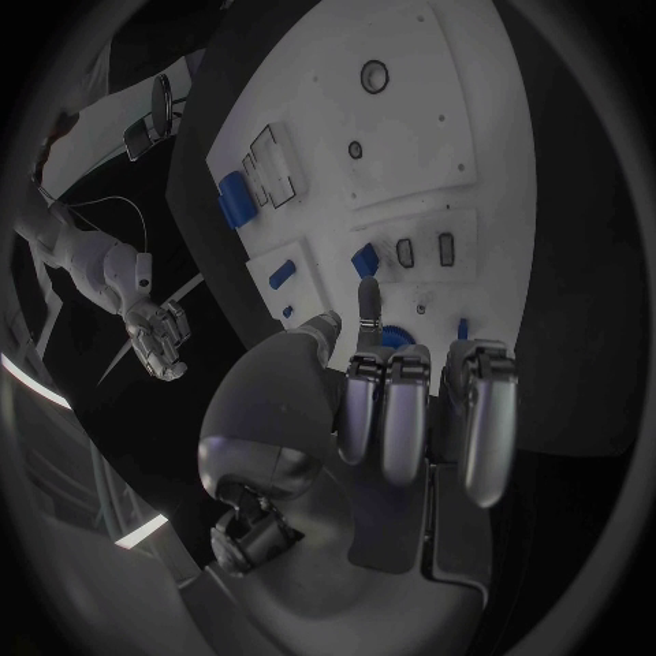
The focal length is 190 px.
1. Can you tell how far the point at <484, 231> is from the camera, in millimetres? No need to be exact.
Around 111 millimetres
2. How far does the point at <272, 186> sit from the point at <275, 200>, in millimetres? No need to be exact.
Around 13 millimetres
3. Range to the point at <336, 168>, in millimetres? No need to be exact.
Around 151 millimetres
4. How far into the scene is the point at <309, 122>, counting from the camera, in millimetres? No need to be exact.
Around 132 millimetres
